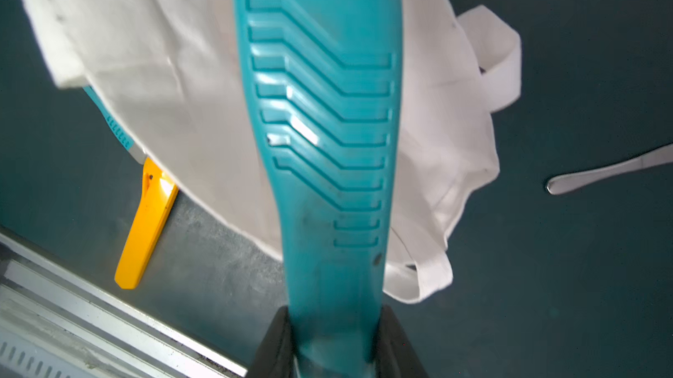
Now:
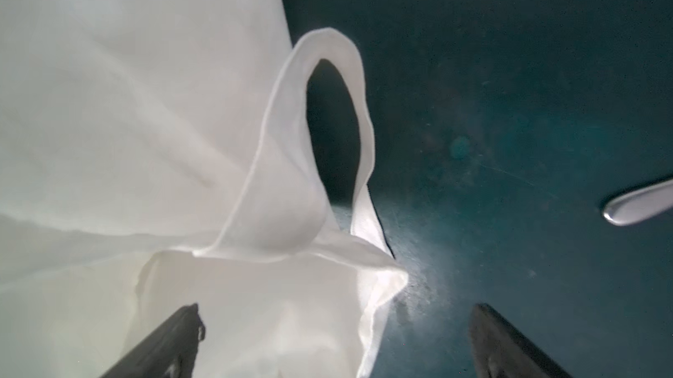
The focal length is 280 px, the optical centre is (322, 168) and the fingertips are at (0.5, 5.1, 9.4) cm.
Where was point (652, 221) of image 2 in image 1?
[570, 194]
